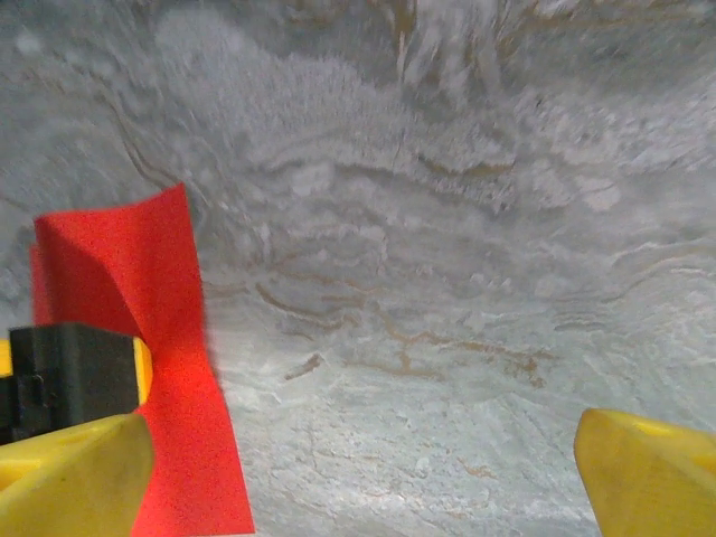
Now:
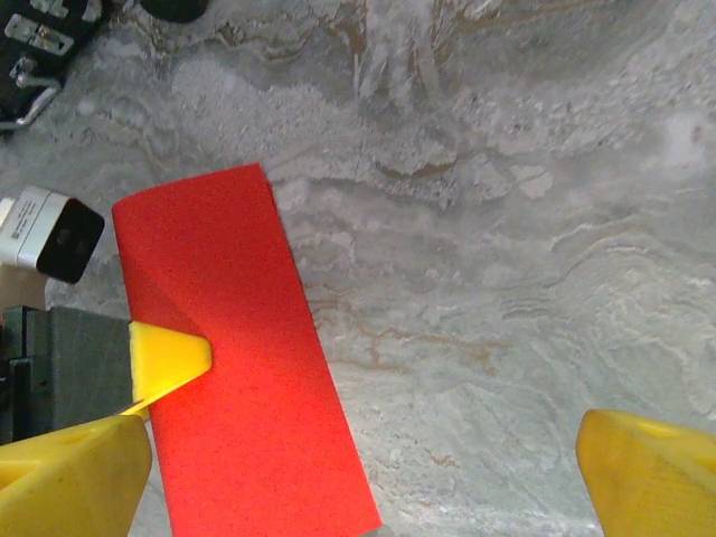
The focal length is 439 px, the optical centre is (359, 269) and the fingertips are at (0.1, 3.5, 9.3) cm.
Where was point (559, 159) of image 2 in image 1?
[629, 175]
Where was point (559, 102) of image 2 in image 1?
[633, 117]
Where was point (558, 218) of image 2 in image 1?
[623, 234]
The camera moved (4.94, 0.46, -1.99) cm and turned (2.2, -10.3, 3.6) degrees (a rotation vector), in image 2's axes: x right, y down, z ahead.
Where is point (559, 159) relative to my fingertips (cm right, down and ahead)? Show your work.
In image 1: (629, 175)
Lens distortion: small
Corrected for the turn = (629, 175) rotated by (-2.2, 10.3, -3.6) degrees = (742, 159)
Disparity in x = 742 - 559 = 183 px
Pixels from centre = 742 - 359 = 383 px
Depth = (focal length · move right - pixels from centre · move ahead) / disparity = (439 · 4.94 - 383 · (-1.99)) / 183 = (2168.66 - (-762.17)) / 183 = 2930.83 / 183 = 16.0 cm
Right of the camera = (x - centre x) · depth / focal length = (559 - 359) · 16.0 / 439 = 7.3 cm
Down from the camera = (y - centre y) · depth / focal length = (159 - 269) · 16.0 / 439 = -4.0 cm
From the fingertips = (right, down, depth) - fingertips = (7.3, -4.0, 16.0) - (0.1, 3.5, 9.3) = (7.2, -7.5, 6.7) cm
Between the fingers? no
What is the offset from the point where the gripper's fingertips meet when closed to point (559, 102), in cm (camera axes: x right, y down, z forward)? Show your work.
In image 1: (633, 117)
Lens distortion: small
Corrected for the turn = (633, 117) rotated by (-2.2, 10.3, -3.6) degrees = (741, 94)
Disparity in x = 741 - 559 = 182 px
Pixels from centre = 741 - 359 = 382 px
Depth = (focal length · move right - pixels from centre · move ahead) / disparity = (439 · 4.94 - 382 · (-1.99)) / 182 = (2168.66 - (-760.18)) / 182 = 2928.84 / 182 = 16.1 cm
Right of the camera = (x - centre x) · depth / focal length = (559 - 359) · 16.1 / 439 = 7.3 cm
Down from the camera = (y - centre y) · depth / focal length = (102 - 269) · 16.1 / 439 = -6.1 cm
From the fingertips = (right, down, depth) - fingertips = (7.3, -6.1, 16.1) - (0.1, 3.5, 9.3) = (7.2, -9.6, 6.8) cm
Between the fingers? no
